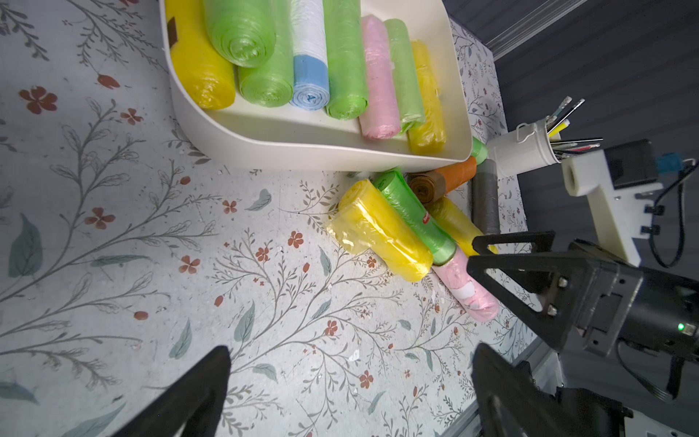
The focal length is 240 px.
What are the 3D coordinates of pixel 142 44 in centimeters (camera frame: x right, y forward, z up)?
(-16.9, 19.9, 13.3)

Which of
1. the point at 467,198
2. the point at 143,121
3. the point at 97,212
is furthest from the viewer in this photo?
the point at 467,198

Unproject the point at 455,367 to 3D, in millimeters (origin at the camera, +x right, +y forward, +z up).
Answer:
(163, 374, -214)

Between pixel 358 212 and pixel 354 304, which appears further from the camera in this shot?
pixel 354 304

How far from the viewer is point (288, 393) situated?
0.225 metres

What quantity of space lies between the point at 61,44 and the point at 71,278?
0.152 metres

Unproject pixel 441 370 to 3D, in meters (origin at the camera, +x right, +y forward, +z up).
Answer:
(0.135, 0.355, -0.206)

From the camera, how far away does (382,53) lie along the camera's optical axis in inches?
11.98

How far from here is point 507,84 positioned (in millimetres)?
697

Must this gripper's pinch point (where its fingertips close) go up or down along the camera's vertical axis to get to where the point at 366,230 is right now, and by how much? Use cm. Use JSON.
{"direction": "up", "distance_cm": 3.8}

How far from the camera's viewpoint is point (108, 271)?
0.547 feet

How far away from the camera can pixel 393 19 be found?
33.5 centimetres

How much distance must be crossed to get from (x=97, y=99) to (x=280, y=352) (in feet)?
0.771

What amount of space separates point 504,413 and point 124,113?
0.918 feet

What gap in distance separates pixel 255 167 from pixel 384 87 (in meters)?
0.185

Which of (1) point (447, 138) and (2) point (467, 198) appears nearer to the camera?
(1) point (447, 138)

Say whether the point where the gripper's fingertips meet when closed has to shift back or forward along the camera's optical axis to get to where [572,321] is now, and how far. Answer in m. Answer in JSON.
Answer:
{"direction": "forward", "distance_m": 0.062}

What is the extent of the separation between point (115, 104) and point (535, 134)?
2.036 ft

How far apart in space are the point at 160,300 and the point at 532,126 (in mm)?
631

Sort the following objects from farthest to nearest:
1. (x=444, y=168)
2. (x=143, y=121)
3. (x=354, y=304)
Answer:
(x=444, y=168)
(x=354, y=304)
(x=143, y=121)

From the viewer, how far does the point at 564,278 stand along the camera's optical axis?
0.536 ft

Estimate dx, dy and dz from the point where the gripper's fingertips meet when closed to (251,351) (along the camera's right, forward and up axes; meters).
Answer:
(-0.084, 0.116, -0.057)

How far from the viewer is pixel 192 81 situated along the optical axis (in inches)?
7.21

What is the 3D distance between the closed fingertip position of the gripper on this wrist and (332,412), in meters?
0.202

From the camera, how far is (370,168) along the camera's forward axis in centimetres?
28.9

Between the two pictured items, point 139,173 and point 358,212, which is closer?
point 139,173

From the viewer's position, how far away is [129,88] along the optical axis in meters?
0.190
